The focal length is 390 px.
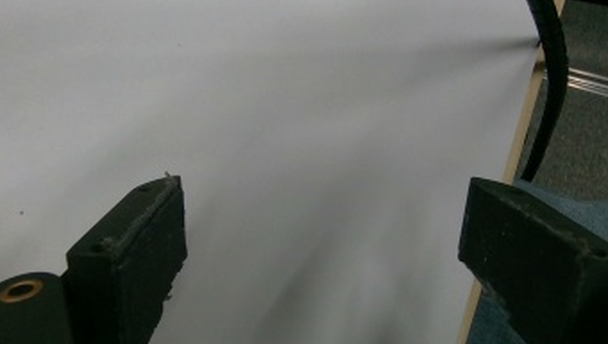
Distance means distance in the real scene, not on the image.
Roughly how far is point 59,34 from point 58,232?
0.155m

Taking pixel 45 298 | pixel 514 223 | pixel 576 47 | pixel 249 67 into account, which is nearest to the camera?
pixel 45 298

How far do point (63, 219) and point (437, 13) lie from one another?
239mm

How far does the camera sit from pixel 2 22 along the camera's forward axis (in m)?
0.257

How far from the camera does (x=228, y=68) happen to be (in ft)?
0.723

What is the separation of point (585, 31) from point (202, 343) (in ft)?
4.606

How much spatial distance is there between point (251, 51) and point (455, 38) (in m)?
0.121

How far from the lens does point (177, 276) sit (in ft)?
0.476

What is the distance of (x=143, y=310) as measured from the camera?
7.3 cm

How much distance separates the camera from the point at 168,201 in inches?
3.36

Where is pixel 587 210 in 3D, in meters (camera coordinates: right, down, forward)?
(0.193, 0.026, 0.270)

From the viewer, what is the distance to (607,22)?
1169 millimetres

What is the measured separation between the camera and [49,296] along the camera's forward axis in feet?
0.195

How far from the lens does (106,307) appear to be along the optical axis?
0.065m

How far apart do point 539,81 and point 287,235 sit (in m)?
0.160

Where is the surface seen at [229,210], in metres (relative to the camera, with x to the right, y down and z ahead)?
(-0.031, 0.016, 0.163)

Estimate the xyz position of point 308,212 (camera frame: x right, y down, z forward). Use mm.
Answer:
(2, 17, 162)

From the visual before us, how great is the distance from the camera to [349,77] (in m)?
0.213

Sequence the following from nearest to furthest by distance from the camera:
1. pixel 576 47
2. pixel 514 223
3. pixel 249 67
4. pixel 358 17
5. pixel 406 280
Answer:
1. pixel 514 223
2. pixel 406 280
3. pixel 249 67
4. pixel 358 17
5. pixel 576 47

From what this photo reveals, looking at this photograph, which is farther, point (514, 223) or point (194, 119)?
point (194, 119)

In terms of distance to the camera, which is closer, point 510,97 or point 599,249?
point 599,249

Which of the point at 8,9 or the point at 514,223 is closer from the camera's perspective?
the point at 514,223

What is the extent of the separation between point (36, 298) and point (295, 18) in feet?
0.745
